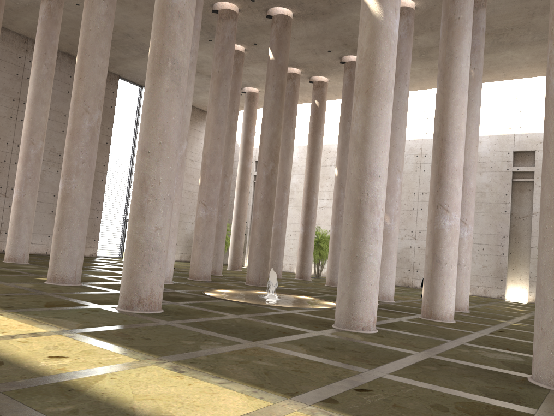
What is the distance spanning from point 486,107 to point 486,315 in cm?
1415

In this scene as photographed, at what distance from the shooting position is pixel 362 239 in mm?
9192

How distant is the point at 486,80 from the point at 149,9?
52.3 ft

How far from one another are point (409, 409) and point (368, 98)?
250 inches

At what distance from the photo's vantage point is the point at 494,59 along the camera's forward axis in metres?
21.1

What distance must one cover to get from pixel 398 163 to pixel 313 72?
9962 millimetres

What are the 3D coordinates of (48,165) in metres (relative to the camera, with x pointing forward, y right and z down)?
(24.64, -11.62, -2.15)

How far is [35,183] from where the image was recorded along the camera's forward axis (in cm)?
1800

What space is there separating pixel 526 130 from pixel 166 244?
21113mm

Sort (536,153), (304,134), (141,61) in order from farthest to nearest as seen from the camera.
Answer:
(304,134) → (141,61) → (536,153)

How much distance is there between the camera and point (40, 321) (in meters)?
7.13

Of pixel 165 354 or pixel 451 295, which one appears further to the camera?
pixel 451 295

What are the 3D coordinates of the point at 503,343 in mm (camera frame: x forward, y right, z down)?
(9336, 4365, 2614)

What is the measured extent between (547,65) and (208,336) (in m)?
6.18

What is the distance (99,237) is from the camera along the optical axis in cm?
2752

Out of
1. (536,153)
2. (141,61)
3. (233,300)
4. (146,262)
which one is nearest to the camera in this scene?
(146,262)

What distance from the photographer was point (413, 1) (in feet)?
55.9

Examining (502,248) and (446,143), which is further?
(502,248)

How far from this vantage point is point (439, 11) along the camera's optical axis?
1753 centimetres

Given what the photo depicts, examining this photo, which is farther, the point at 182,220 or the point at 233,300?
the point at 182,220

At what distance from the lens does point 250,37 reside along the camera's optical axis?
69.6 feet

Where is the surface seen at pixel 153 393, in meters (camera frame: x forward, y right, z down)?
(4.34, -1.11, 1.66)

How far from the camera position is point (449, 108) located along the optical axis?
12.5 metres
